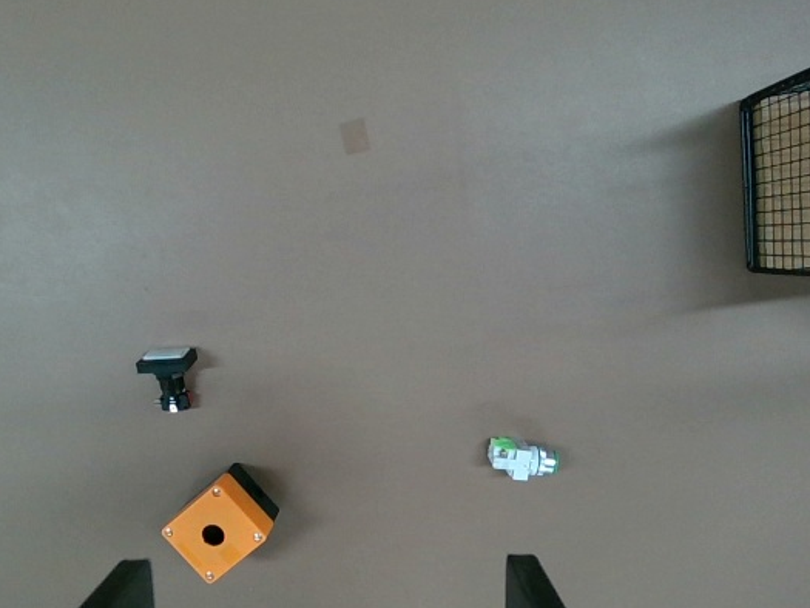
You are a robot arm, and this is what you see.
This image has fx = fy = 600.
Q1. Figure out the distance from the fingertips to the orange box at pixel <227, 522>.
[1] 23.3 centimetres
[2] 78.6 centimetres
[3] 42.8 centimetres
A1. 3

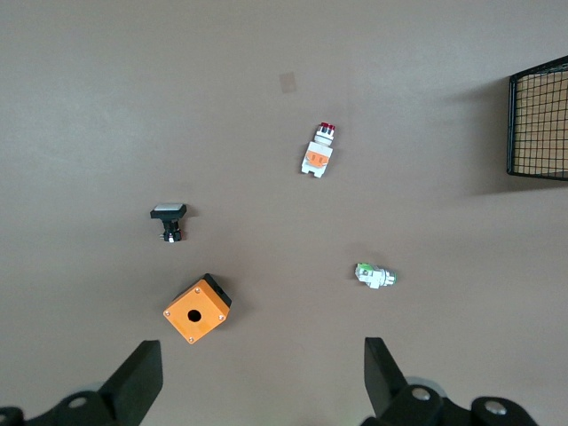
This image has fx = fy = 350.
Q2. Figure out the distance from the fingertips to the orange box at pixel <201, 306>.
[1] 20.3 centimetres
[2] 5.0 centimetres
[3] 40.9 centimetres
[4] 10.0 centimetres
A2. 3

